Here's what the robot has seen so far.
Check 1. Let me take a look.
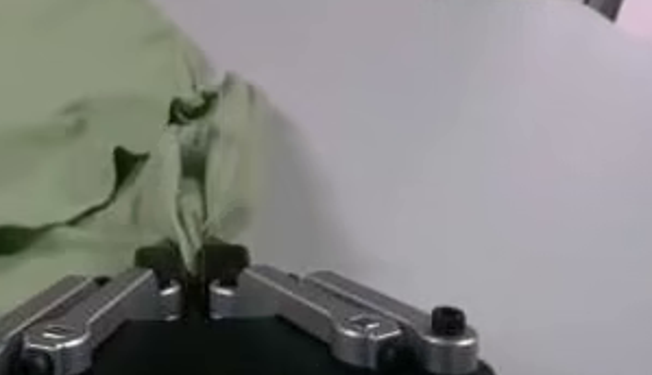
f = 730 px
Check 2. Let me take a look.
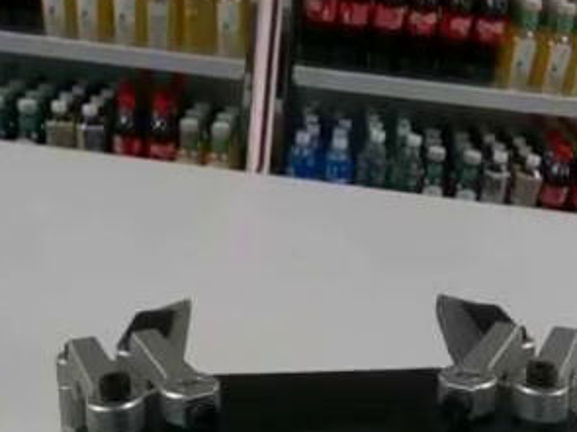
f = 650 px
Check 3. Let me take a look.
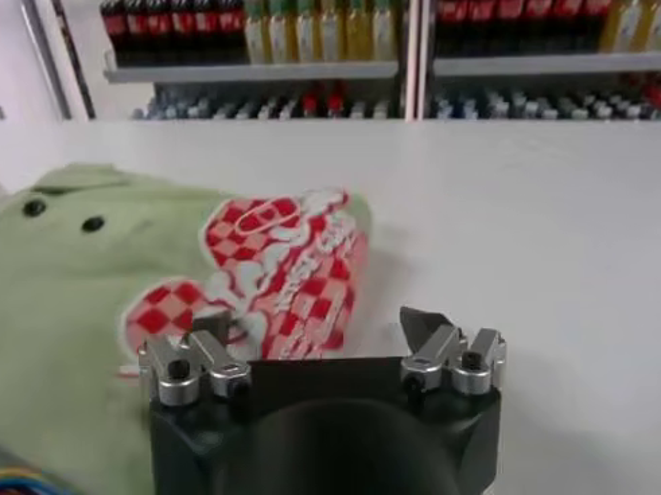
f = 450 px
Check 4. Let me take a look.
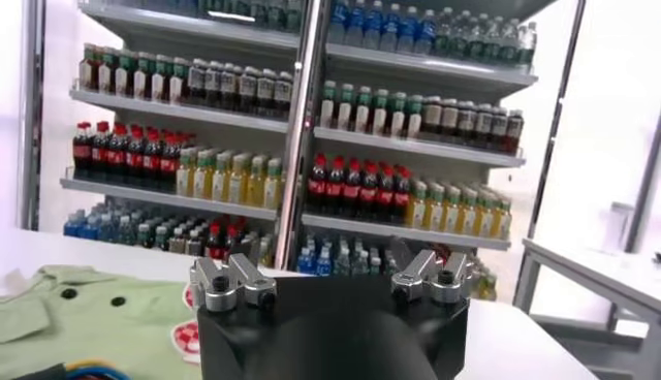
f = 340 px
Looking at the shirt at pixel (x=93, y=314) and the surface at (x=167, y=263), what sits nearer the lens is the shirt at pixel (x=93, y=314).
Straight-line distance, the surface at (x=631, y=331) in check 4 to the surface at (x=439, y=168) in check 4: 168.0 cm.
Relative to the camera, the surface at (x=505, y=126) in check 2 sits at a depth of 158.8 cm.
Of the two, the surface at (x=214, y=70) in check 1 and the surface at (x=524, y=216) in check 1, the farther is the surface at (x=214, y=70) in check 1.
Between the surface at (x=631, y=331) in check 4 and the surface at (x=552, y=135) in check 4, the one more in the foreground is the surface at (x=552, y=135) in check 4.
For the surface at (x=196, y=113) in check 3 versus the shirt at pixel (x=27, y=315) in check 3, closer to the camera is the shirt at pixel (x=27, y=315) in check 3.
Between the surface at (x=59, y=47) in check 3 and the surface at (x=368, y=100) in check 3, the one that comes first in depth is the surface at (x=368, y=100) in check 3.
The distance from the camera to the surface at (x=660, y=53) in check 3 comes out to 112.8 cm.
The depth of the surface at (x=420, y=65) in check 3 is 113.4 cm.
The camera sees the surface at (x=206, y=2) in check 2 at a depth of 134.1 cm.
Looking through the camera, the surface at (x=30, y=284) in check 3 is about 26.4 cm away.
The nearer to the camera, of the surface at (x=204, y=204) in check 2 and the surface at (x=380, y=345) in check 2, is the surface at (x=380, y=345) in check 2.
